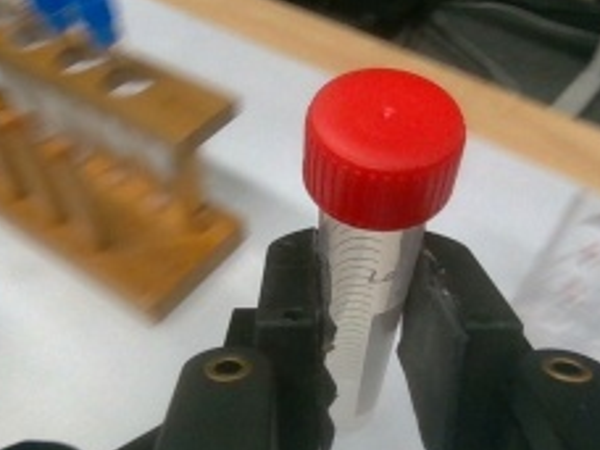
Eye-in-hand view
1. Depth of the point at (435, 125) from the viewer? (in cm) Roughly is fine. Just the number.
7
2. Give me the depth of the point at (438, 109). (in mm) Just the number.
67
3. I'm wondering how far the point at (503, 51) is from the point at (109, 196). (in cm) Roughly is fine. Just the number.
164
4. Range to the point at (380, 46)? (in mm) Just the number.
483
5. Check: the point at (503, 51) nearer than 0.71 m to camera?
no
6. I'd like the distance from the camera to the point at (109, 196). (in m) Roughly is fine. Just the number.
0.30
